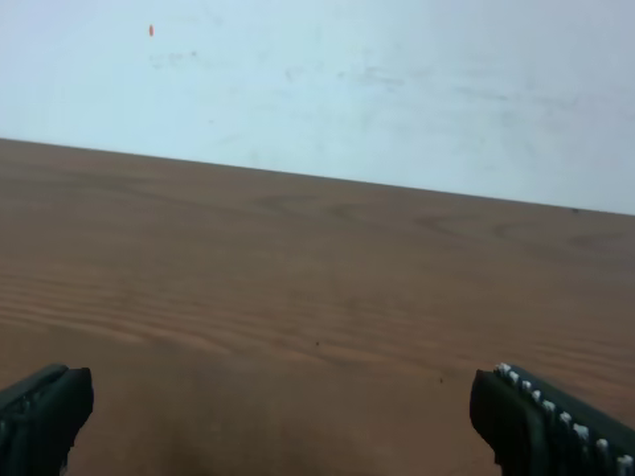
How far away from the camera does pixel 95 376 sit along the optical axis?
0.276 meters

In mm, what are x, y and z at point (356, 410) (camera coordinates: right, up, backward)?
(26, -116, -291)

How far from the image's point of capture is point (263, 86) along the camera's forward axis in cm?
55.3

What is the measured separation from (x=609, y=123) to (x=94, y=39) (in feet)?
2.225

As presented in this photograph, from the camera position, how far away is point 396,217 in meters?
0.542

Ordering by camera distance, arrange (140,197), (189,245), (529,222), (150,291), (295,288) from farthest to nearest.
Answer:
1. (529,222)
2. (140,197)
3. (189,245)
4. (295,288)
5. (150,291)

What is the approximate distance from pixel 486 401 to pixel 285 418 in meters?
0.199

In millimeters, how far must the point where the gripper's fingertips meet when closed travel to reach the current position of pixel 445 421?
240

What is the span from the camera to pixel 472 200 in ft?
2.055

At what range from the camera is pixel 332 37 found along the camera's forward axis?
1.732ft

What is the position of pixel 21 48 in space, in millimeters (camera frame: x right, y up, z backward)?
(-376, 242, -514)

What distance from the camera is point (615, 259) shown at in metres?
0.536

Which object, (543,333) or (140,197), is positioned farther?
(140,197)

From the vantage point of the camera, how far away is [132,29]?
0.510 m

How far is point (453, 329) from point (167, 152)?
441 millimetres

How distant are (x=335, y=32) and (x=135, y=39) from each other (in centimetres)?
24.7

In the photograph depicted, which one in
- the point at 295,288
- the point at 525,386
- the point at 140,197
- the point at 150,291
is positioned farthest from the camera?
the point at 140,197

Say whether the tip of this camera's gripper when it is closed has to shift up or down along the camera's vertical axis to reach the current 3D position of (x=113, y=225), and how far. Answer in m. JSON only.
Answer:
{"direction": "up", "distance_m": 0.047}

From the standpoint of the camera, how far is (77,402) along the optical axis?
9.4 centimetres

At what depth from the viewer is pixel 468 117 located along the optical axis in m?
0.587

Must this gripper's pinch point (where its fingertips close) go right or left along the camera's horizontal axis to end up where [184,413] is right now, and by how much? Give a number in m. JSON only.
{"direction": "left", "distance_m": 0.076}

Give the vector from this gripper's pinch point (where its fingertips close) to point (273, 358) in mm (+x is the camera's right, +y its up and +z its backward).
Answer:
(-25, -56, -222)

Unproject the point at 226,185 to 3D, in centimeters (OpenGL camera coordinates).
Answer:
(-11.8, 6.7, -54.8)

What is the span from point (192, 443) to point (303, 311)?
0.476 feet

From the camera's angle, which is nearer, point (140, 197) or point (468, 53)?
point (140, 197)

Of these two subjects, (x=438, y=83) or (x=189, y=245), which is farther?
(x=438, y=83)

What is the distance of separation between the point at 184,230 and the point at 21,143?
1.053 ft
